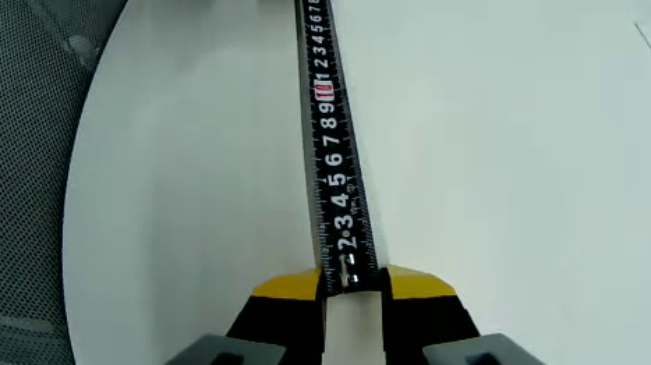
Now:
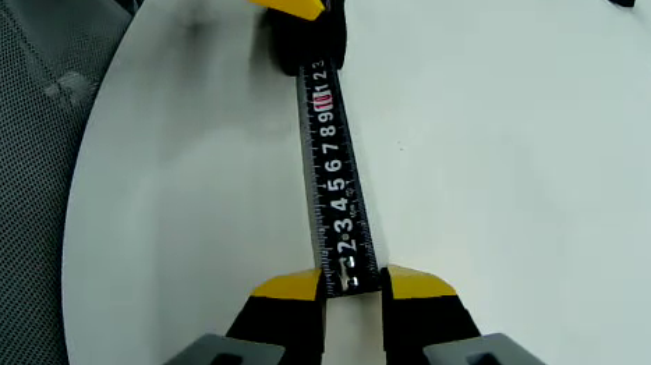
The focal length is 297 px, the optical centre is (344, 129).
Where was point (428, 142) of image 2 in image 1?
[411, 53]
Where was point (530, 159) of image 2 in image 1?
[503, 74]
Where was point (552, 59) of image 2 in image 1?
[528, 2]
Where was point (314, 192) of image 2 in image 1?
[311, 82]
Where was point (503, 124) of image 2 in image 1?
[479, 45]
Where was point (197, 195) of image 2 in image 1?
[207, 97]
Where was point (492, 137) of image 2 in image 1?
[468, 53]
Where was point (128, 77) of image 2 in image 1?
[143, 15]
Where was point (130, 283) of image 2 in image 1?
[136, 183]
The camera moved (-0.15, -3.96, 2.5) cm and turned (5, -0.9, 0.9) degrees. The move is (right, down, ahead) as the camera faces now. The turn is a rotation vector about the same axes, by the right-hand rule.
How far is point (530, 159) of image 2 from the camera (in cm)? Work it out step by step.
Same point in image 1: (503, 74)
Lens distortion: too large to triangulate
Depth by eye: about 14.6 cm
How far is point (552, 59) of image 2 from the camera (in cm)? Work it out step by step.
Same point in image 1: (528, 2)
Lens distortion: too large to triangulate
Depth by eye: about 18.6 cm
